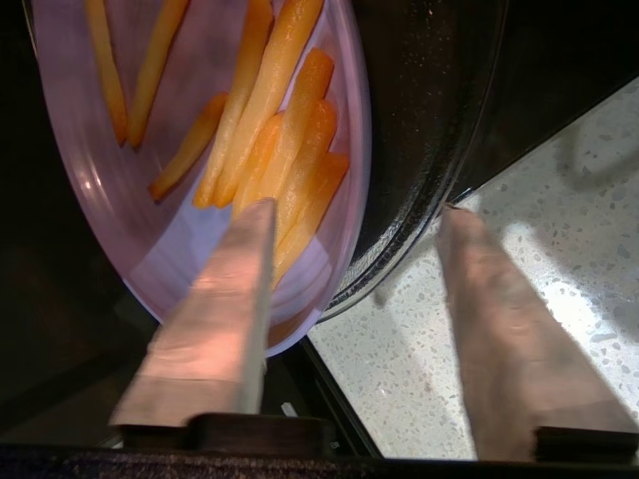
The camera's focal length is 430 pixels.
The surface at (618, 199) appears at a camera distance of 15.1 centimetres.
Measured from the camera, the closer of the surface at (558, 269) and the surface at (12, 179) is the surface at (558, 269).
Along the camera's viewing axis, the surface at (61, 307) is 28.3 centimetres out.
The surface at (638, 338) appears at a camera distance of 16.0 centimetres.
